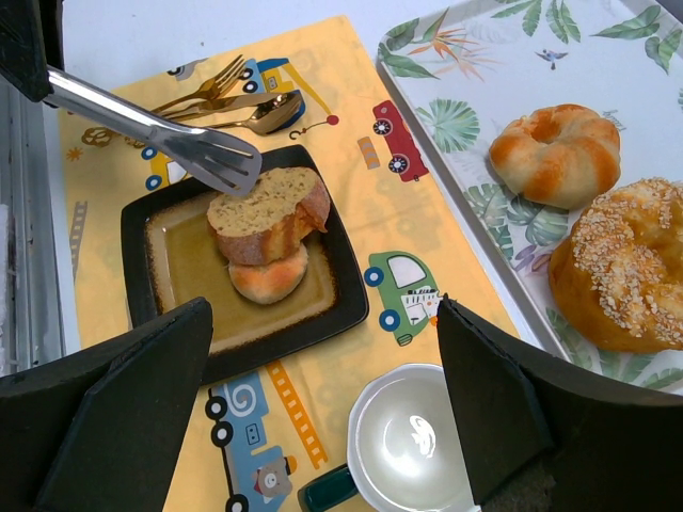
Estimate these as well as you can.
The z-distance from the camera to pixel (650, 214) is 29.5 centimeters.
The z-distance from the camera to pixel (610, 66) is 44.4 centimeters.
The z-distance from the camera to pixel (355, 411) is 23.4 centimeters.
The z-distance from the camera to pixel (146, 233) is 39.6 centimeters.
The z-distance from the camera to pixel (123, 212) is 40.1 centimeters.
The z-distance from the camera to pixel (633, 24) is 46.5 centimeters.
